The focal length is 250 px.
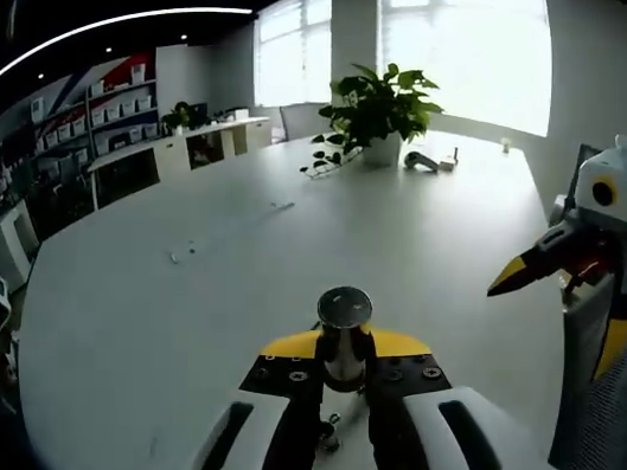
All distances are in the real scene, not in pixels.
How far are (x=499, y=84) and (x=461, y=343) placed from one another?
2350mm

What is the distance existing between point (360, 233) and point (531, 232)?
39.8cm

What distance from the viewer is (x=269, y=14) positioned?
2831 millimetres

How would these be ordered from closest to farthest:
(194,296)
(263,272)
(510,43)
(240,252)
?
1. (194,296)
2. (263,272)
3. (240,252)
4. (510,43)

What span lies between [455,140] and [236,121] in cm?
292.5

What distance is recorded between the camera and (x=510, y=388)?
159 millimetres

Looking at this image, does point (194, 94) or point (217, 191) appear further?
point (194, 94)

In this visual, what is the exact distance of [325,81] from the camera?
9.141 ft

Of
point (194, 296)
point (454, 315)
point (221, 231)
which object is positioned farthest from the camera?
point (221, 231)

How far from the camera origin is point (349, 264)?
0.373m

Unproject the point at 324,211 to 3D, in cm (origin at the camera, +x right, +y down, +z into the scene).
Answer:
(2.3, -5.1, 53.2)

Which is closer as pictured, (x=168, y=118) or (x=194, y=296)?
(x=194, y=296)

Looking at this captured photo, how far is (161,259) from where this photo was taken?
15.81 inches

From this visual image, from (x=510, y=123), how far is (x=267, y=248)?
2.317 meters

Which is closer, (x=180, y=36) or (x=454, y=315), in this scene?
(x=454, y=315)

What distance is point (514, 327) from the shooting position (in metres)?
0.223

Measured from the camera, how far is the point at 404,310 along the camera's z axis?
285 millimetres

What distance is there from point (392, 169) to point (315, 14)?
316.3 centimetres

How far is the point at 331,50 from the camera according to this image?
2.369 metres

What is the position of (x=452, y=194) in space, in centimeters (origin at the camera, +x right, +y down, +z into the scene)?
(37.1, -10.5, 58.5)

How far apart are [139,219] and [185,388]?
52.7cm

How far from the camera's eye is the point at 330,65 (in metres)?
2.629

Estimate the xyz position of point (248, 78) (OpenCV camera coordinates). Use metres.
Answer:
(-1.243, -2.764, 3.707)
